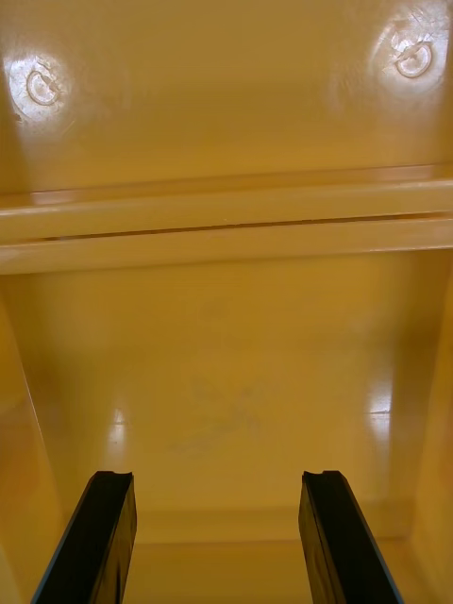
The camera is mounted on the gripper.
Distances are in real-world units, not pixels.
Prompt: From the point at <42, 348>, how far is the point at <383, 378>? Roughly is fine. Write numbers in words.
Response: Twenty-five centimetres.

Prompt: Pick the farther one: the point at <21, 158> or the point at <153, 386>.
Response: The point at <153, 386>.

Prompt: How far is the point at <236, 526> from me, looking through this camera? Roughly is fine. Write numbers in words.
Response: Thirty-two centimetres.

Prompt: The point at <153, 386> is how far from the point at <146, 99>? Roughly is fine. Write numbers in words.
Response: Nineteen centimetres.

Prompt: Is the point at <42, 348> less than 21 centimetres from the camera? Answer yes or no.
Response: No.

